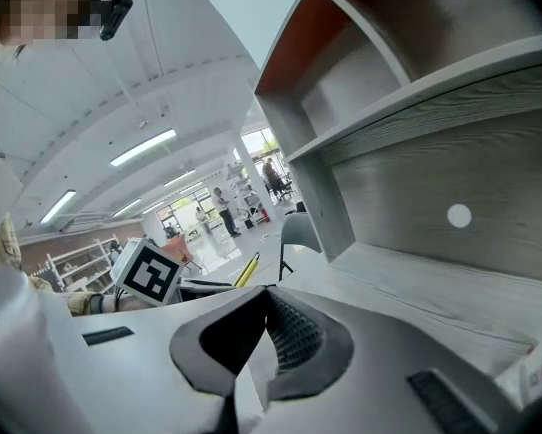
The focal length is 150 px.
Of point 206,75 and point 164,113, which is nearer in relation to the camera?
point 206,75

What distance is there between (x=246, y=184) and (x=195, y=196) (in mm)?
1574

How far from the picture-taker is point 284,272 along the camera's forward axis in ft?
5.712

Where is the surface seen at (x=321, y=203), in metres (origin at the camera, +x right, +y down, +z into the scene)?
(0.149, -0.039, 0.432)

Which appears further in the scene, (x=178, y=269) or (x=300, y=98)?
(x=300, y=98)

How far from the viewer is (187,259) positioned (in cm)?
288.9

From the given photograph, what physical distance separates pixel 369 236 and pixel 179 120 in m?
3.452

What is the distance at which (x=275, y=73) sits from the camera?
0.287m

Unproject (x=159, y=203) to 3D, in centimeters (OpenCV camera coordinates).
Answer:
(-332.8, -38.1, 388.8)

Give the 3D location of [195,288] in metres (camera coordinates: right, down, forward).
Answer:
(-0.109, 0.104, 0.195)

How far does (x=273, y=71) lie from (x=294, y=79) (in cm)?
8.9

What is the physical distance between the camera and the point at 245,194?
13.778ft

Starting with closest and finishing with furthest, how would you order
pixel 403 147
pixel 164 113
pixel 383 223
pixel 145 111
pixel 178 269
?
pixel 178 269, pixel 403 147, pixel 383 223, pixel 145 111, pixel 164 113

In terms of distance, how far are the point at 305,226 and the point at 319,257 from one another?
0.940 feet

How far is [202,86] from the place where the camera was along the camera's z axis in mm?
1827

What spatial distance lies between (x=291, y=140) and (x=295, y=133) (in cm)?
2.8

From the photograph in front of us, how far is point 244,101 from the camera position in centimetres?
265.5

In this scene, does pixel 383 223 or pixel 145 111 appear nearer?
pixel 383 223

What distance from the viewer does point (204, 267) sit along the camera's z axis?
2977 millimetres

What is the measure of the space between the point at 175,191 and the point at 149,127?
225.8 cm

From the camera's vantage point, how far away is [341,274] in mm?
391

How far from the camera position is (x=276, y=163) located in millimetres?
4054

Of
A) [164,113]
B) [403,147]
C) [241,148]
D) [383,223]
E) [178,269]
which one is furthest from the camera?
[241,148]
